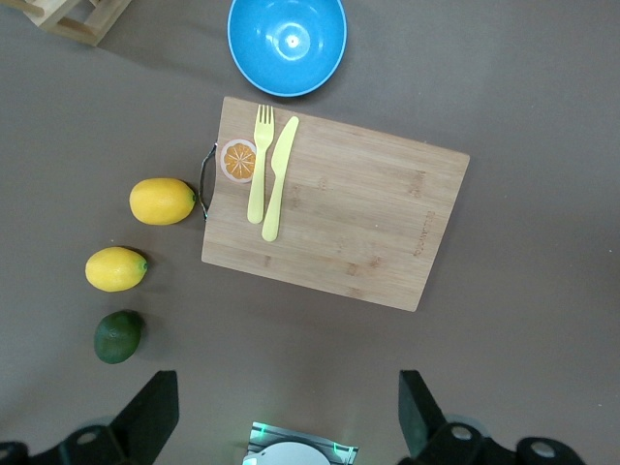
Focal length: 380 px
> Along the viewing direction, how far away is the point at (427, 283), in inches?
About 21.9 inches.
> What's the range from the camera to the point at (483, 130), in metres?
About 0.487 metres.
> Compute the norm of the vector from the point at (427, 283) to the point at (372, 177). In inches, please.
About 7.2 inches.
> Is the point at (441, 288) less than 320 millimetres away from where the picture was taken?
No.
